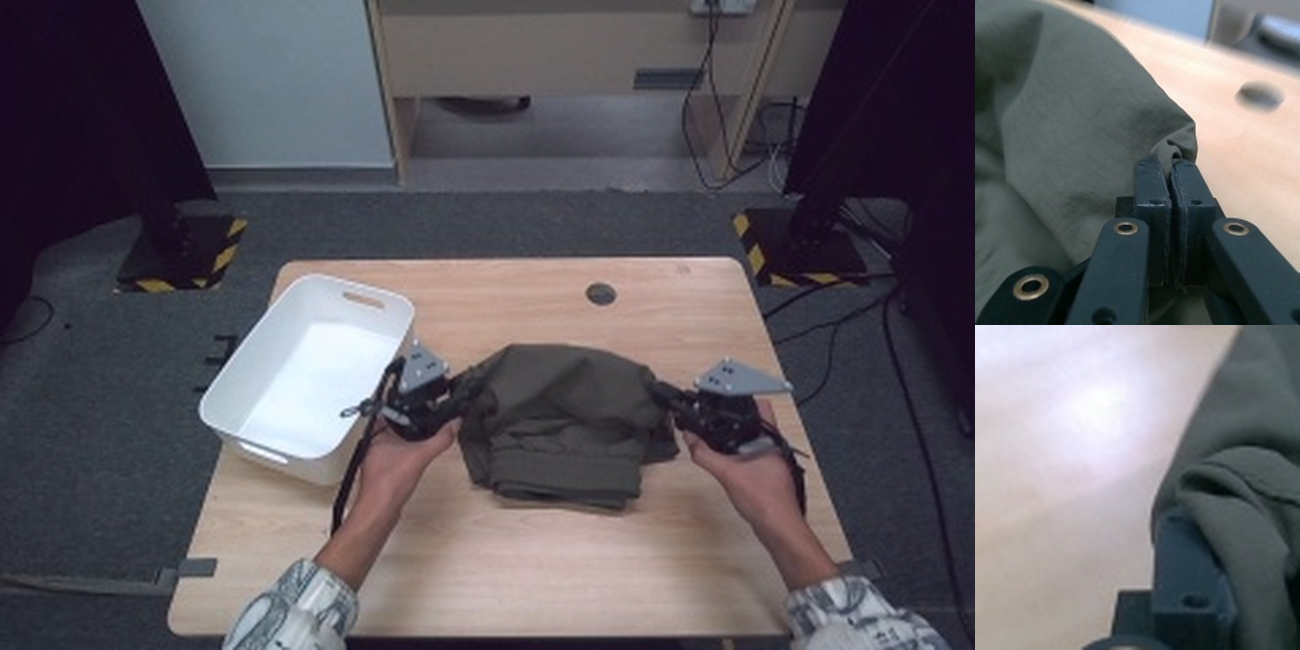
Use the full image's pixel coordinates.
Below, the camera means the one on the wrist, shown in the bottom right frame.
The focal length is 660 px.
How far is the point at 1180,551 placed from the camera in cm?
9.5

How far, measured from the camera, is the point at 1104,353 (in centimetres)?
36.1

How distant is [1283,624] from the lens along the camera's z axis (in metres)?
0.089

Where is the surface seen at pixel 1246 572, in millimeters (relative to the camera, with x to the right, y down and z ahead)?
(15, 12, 91)

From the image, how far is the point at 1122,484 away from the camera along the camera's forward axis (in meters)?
0.282

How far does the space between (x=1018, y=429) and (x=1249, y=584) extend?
0.762 ft

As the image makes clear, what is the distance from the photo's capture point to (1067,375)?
1.131 feet

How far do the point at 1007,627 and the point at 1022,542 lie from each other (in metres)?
0.040

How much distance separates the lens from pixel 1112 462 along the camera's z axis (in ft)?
0.959

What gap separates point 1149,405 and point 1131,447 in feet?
0.117

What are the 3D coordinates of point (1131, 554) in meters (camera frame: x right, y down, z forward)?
(-0.002, 0.026, 0.251)

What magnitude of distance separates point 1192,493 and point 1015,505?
17.3 cm

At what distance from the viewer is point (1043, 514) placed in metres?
0.267

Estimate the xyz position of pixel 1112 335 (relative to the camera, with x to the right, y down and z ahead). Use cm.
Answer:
(-1.3, -8.5, 37.6)

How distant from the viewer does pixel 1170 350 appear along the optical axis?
365 millimetres

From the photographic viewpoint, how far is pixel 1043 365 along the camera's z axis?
1.151 ft
